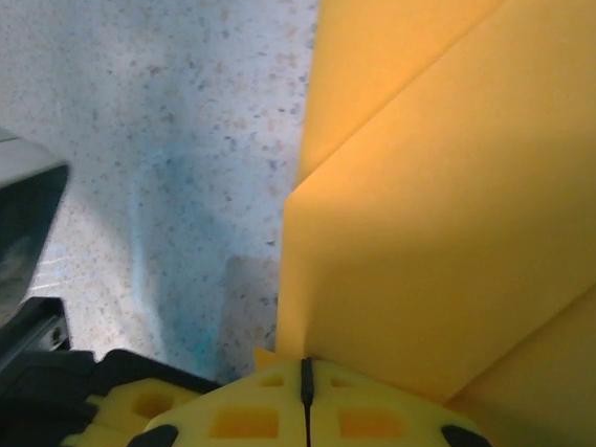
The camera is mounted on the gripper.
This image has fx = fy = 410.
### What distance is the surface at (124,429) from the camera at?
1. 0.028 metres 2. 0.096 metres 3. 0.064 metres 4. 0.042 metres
2

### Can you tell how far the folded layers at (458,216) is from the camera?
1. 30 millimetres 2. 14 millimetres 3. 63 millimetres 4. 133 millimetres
3

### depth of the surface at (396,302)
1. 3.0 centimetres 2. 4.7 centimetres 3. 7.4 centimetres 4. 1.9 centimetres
3

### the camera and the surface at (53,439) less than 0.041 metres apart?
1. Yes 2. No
2

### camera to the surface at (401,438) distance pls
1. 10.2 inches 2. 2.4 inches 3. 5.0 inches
2

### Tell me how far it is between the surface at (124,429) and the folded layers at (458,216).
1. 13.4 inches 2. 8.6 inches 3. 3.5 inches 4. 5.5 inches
3

